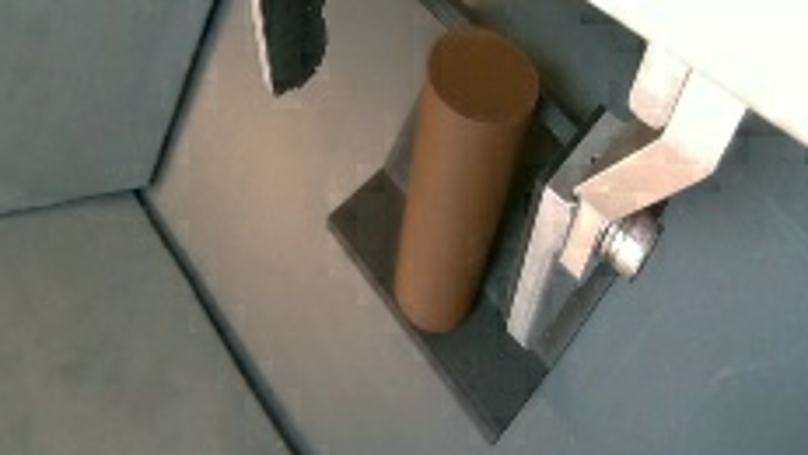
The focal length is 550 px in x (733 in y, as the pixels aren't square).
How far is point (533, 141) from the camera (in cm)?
25.8
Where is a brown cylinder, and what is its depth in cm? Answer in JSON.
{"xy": [480, 96], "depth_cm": 18.7}
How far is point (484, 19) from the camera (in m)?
0.272
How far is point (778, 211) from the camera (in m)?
0.216
